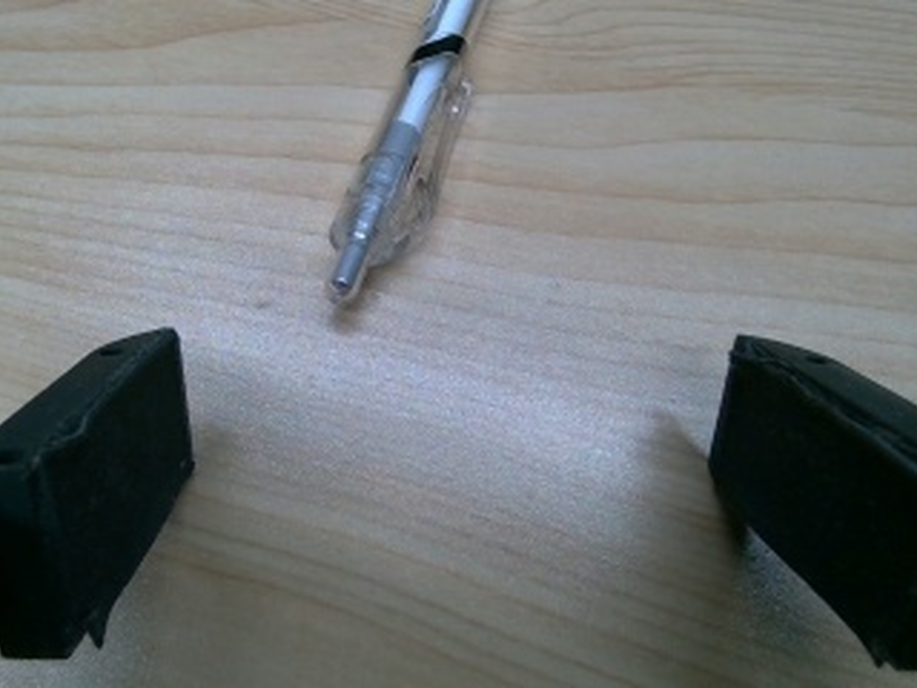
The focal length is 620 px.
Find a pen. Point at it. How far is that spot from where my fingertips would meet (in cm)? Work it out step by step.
Where the fingertips would meet: pixel (446, 391), depth ≈ 11.2 cm
Pen: pixel (388, 207), depth ≈ 11.0 cm
Ahead = object depth − fingertip depth = 11.0 − 11.2 = -0.2 cm
Right of the fingertips ≈ -1.0 cm
Down from the fingertips ≈ -3.3 cm
Straight-line distance = √(ahead² + right² + down²) = √((-0.2)² + (-1.0)² + (-3.3)²) = 3.5 cm
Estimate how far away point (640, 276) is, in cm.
11.5
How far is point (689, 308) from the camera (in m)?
0.112
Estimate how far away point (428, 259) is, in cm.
11.6
